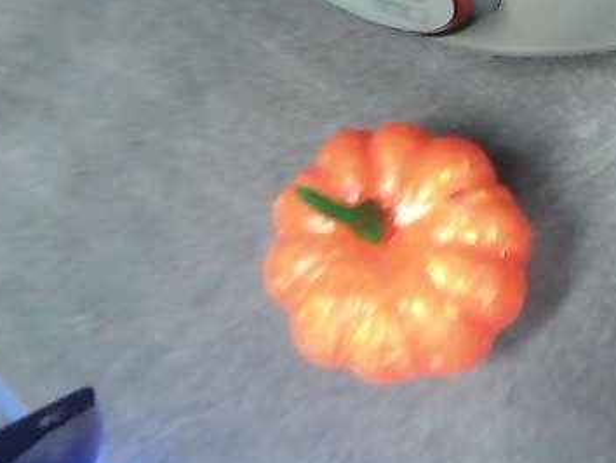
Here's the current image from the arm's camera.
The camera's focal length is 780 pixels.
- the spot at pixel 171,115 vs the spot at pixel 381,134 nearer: The spot at pixel 381,134.
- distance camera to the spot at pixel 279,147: 30.0 cm.
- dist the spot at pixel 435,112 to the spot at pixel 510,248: 7.8 cm.
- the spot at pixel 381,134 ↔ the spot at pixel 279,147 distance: 6.6 cm.
